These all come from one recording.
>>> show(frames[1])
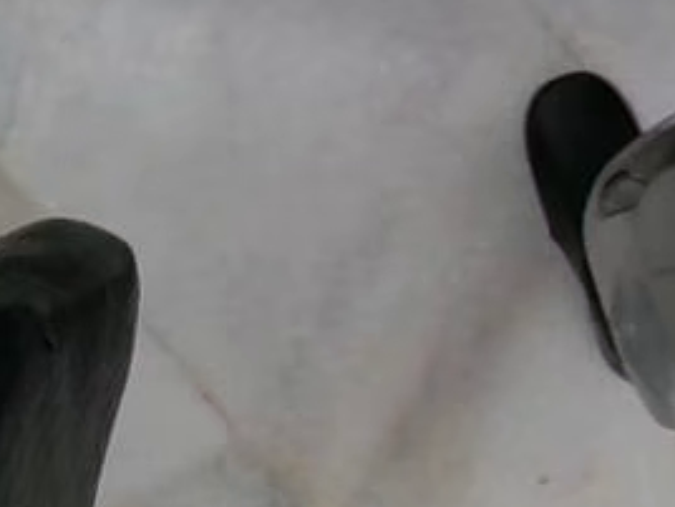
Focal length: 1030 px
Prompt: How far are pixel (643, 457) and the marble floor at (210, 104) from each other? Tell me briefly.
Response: Just about 344 mm.

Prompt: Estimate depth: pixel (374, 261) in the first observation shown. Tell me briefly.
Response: It's 635 mm away.

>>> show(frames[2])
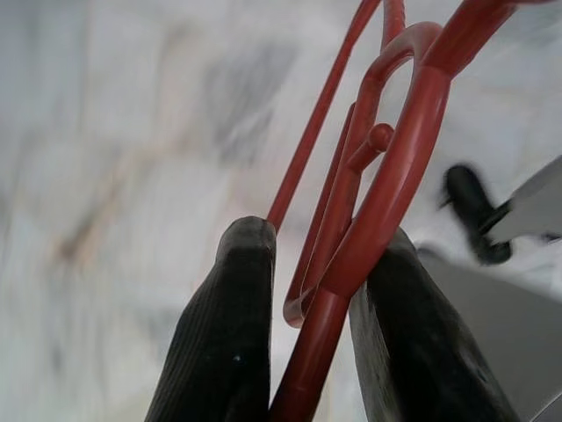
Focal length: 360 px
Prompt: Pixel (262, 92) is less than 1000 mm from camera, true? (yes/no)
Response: yes

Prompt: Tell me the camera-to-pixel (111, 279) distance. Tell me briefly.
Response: 698 mm from the camera.

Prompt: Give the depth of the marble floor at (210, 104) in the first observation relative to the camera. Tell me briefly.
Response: 637 mm or so.

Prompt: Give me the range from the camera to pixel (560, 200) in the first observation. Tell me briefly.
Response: Estimated at 598 mm.

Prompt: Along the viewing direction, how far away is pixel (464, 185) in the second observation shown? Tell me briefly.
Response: Pixel (464, 185) in the second observation shown sits about 627 mm away.

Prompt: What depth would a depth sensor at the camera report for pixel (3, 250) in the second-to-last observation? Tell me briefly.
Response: About 89 mm from the camera.

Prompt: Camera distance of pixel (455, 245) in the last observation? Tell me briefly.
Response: I'd say 654 mm.

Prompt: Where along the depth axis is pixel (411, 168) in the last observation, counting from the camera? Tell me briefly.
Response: Maybe 63 mm.

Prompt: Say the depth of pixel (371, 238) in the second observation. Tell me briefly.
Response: Roughly 66 mm.

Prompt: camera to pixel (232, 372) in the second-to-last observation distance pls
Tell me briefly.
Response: 658 mm, roughly.

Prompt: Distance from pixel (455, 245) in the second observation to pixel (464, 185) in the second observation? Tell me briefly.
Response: They're about 113 mm apart.

